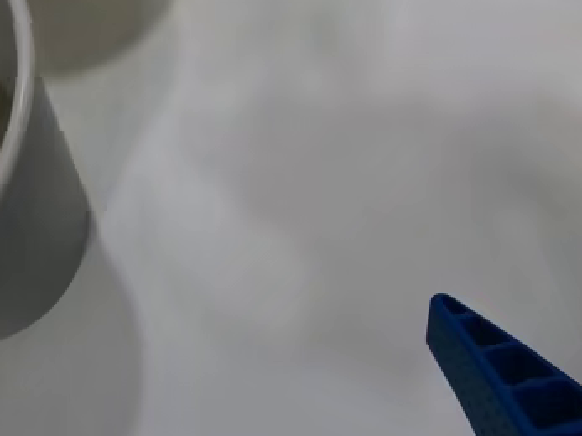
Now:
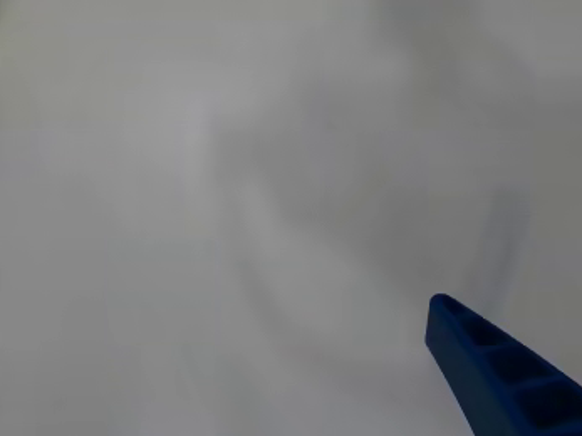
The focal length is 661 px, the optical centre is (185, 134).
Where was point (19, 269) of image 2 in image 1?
[170, 363]
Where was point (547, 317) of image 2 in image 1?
out of view
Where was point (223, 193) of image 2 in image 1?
[364, 316]
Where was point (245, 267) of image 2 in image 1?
[382, 388]
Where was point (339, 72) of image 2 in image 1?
[471, 219]
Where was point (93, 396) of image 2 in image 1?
out of view
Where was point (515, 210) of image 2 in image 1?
out of view
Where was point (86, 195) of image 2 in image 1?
[236, 301]
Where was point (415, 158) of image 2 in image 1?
[535, 307]
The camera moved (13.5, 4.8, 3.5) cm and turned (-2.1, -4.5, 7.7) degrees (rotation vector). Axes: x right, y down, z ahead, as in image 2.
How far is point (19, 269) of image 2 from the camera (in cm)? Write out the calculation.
Match in image 1: (170, 363)
Lens distortion: small
With the camera's turn undone = (170, 363) rotated by (2.1, 4.5, -7.7) degrees = (251, 333)
Shift in x = 251 - 19 = 232 px
Pixels from centre = 251 - 185 = 66 px
Depth = (focal length × move right - pixels from centre × move ahead) / shift = (661 × 13.5 - 66 × 3.5) / 232 = (8923.5 - 231) / 232 = 8692.5 / 232 = 37.5 cm
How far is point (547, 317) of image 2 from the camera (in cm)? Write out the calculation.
Match in image 1: out of view, so can't triangulate
Depth by eye ≈ 32.0 cm
